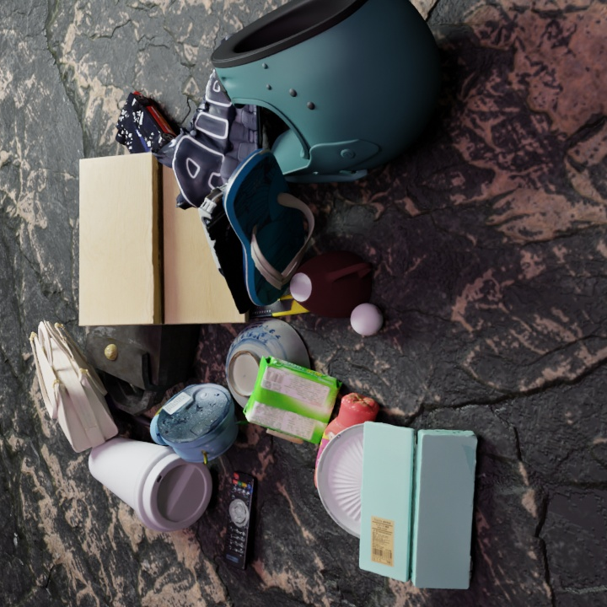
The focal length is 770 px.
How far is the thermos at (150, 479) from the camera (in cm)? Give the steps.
Edges: (89, 454), (206, 510)
Physical size across the view ≈ 20.6 cm
Size in pixels = √((206 - 89)² + (510 - 454)²) = 130 px
Distance = focal length · physical size / size in pixels = 770 · 20.6 / 130 = 122.0 cm
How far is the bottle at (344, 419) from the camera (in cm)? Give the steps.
Edges: (378, 403), (313, 480)
Physical size across the view ≈ 12.8 cm
Size in pixels = √((378 - 313)² + (480 - 403)²) = 101 px
Distance = focal length · physical size / size in pixels = 770 · 12.8 / 101 = 97.6 cm
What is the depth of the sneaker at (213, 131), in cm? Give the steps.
Edges: (256, 107), (176, 205)
Physical size across the view ≈ 17.0 cm
Size in pixels = √((256 - 176)² + (205 - 107)²) = 127 px
Distance = focal length · physical size / size in pixels = 770 · 17.0 / 127 = 103.1 cm
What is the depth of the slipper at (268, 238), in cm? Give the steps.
Edges: (248, 157), (285, 293)
Physical size across the view ≈ 17.0 cm
Size in pixels = √((285 - 248)² + (293 - 157)²) = 141 px
Distance = focal length · physical size / size in pixels = 770 · 17.0 / 141 = 92.8 cm
